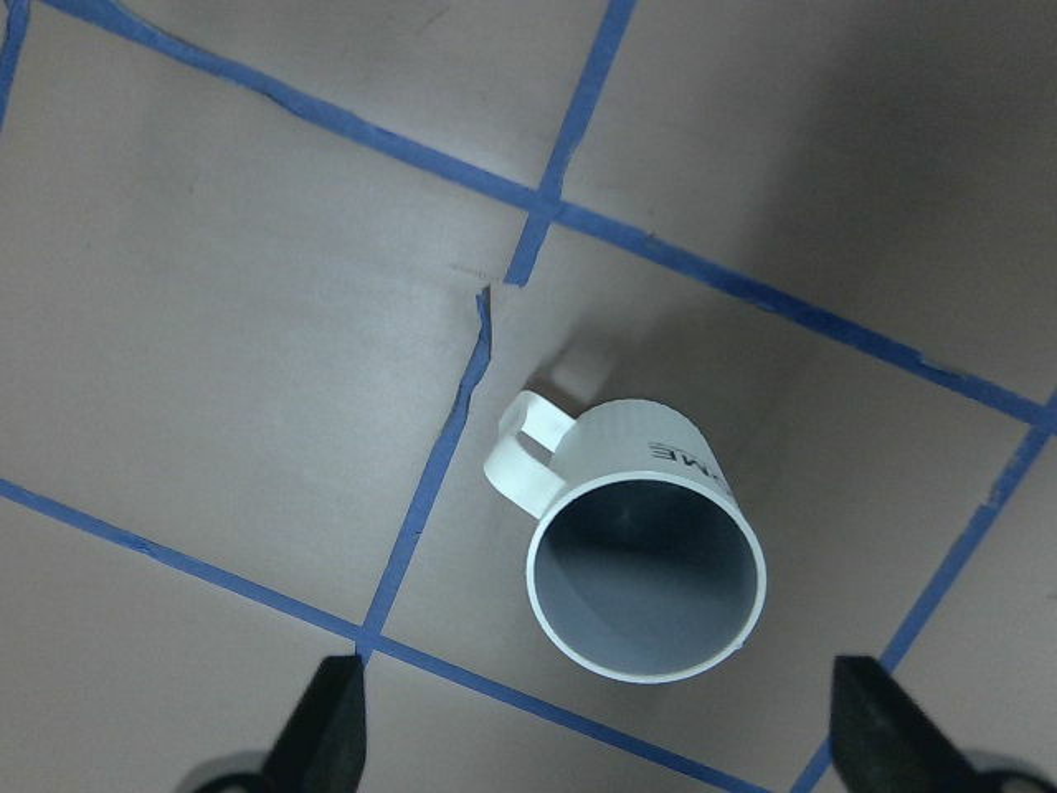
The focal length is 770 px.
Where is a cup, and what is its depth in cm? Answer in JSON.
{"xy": [644, 569], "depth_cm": 34.9}
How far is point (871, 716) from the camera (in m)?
0.13
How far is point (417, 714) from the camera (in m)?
0.41
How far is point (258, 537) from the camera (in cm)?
38.4
